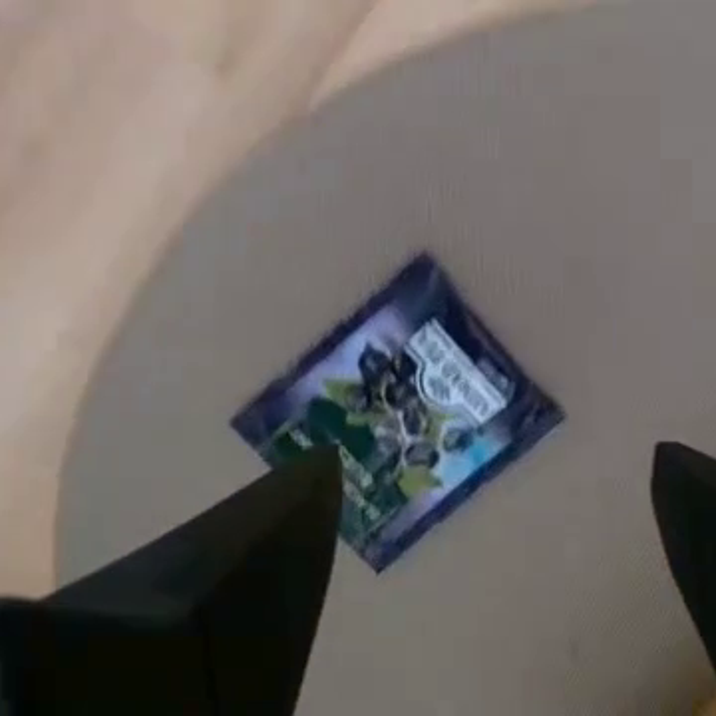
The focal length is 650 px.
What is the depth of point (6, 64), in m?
0.169
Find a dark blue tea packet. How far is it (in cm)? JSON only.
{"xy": [408, 390], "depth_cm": 18.8}
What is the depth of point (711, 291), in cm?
18.8
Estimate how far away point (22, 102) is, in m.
0.171
